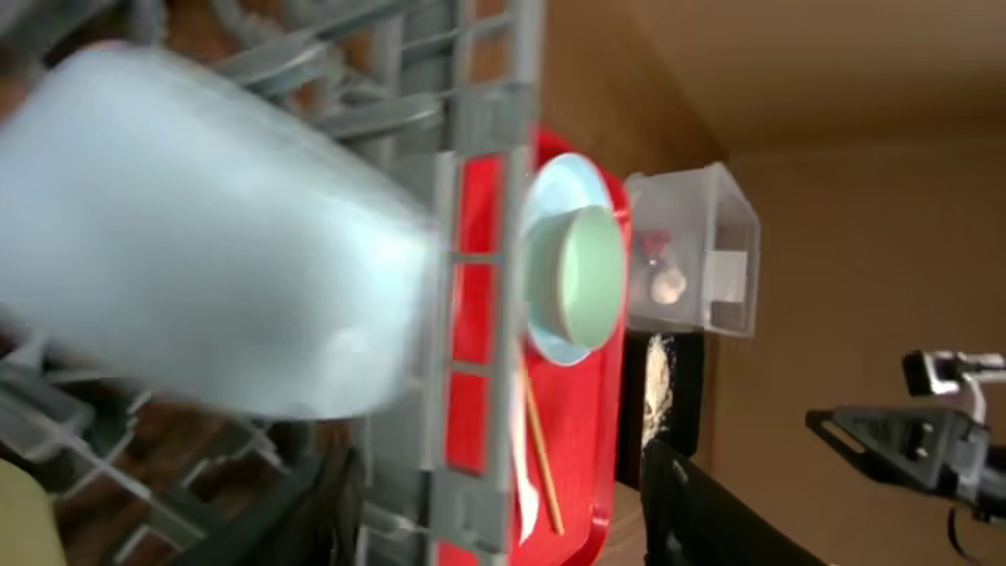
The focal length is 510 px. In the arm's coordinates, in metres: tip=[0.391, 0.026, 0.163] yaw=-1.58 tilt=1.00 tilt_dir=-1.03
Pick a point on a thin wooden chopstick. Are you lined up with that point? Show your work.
Thin wooden chopstick: at (557, 519)
Where the gripper would land, going straight down: (148, 365)
Offset right in the image ≈ 0.339 m
Offset up in the image ≈ -0.187 m
Image right, in the arm's axes = (cos(yaw), sin(yaw)) = (cos(-1.58), sin(-1.58)) = (-0.009, -1.000)
Image up, in the arm's axes = (-sin(yaw), cos(yaw)) = (1.000, -0.009)
Move = offset right · image right + offset up · image up = 0.339 · (-0.009, -1.000) + (-0.187) · (1.000, -0.009) = (-0.190, -0.337) m
Goal = tip + move = (0.391, 0.026) + (-0.190, -0.337) = (0.201, -0.311) m
Distance to move = √((-0.190)² + (-0.337)²) = 0.387 m
Lined up (within 0.02 m)? 0.387 ≥ 0.02, so no
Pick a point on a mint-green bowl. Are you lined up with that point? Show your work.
Mint-green bowl: at (591, 282)
Where the gripper would land, going straight down: (148, 365)
Offset right in the image ≈ 0.352 m
Offset up in the image ≈ 0.036 m
Image right, in the arm's axes = (cos(yaw), sin(yaw)) = (cos(-1.58), sin(-1.58)) = (-0.009, -1.000)
Image up, in the arm's axes = (-sin(yaw), cos(yaw)) = (1.000, -0.009)
Move = offset right · image right + offset up · image up = 0.352 · (-0.009, -1.000) + 0.036 · (1.000, -0.009) = (0.033, -0.352) m
Goal = tip + move = (0.391, 0.026) + (0.033, -0.352) = (0.424, -0.326) m
Distance to move = √(0.033² + (-0.352)²) = 0.354 m
Lined up (within 0.02 m)? 0.354 ≥ 0.02, so no
